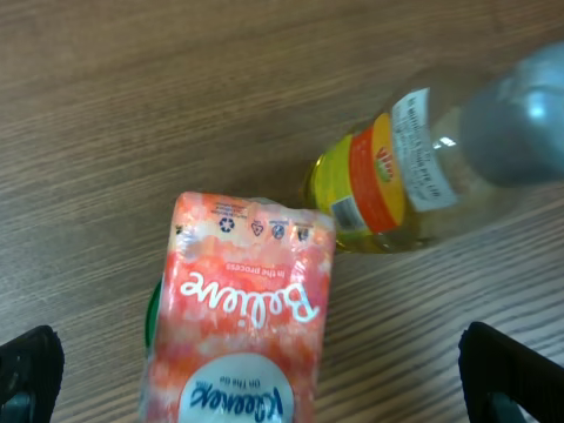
<question>Camera-to-surface at 558,268 range?
a: 27.2 centimetres
b: 41.4 centimetres
c: 63.0 centimetres</question>
<answer>a: 27.2 centimetres</answer>
<question>Would you say the surface at 123,272 is behind the surface at 343,232, depth-wise, from the camera's view?
a: No
b: Yes</question>
<answer>b: Yes</answer>
<question>What's the as-the-crow-flies distance from the surface at 158,26 to the surface at 125,269?
a: 36.5 centimetres
b: 10.1 centimetres
c: 23.8 centimetres
d: 15.5 centimetres</question>
<answer>d: 15.5 centimetres</answer>
<question>Which sits further from the lens, the surface at 125,269 or the surface at 481,294?
a: the surface at 481,294
b: the surface at 125,269</question>
<answer>a: the surface at 481,294</answer>
